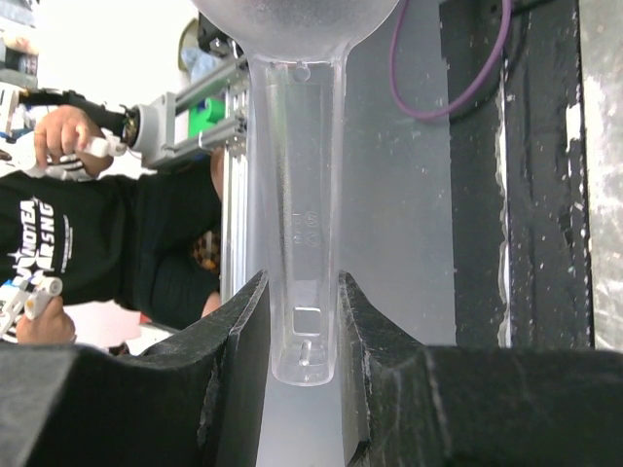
The spot at pixel (173, 172) is at a depth of 101.8 cm.
Measured from the camera, the farther of the spot at pixel (304, 37) and the spot at pixel (433, 141) is the spot at pixel (433, 141).
In this photo, of the spot at pixel (458, 23) and the spot at pixel (563, 272), the more distant one is the spot at pixel (458, 23).
The estimated depth of the spot at pixel (503, 33) from the camera is 36.3 cm.
Measured point to point, the spot at pixel (563, 272) and the spot at pixel (173, 172) are 93.5 cm apart.
From where the picture was taken, the spot at pixel (424, 75) is about 43.0 cm away.
